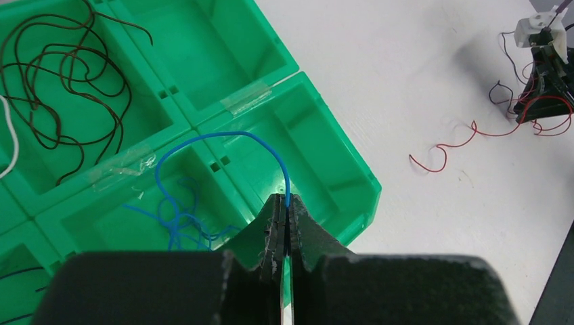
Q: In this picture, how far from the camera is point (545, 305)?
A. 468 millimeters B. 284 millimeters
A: A. 468 millimeters
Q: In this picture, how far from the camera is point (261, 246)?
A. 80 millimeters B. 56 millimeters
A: A. 80 millimeters
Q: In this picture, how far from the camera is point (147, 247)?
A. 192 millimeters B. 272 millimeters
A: B. 272 millimeters
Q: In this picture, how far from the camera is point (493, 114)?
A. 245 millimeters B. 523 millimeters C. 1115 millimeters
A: B. 523 millimeters
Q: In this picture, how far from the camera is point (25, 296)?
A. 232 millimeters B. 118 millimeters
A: A. 232 millimeters
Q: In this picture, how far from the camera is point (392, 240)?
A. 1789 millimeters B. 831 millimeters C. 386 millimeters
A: C. 386 millimeters
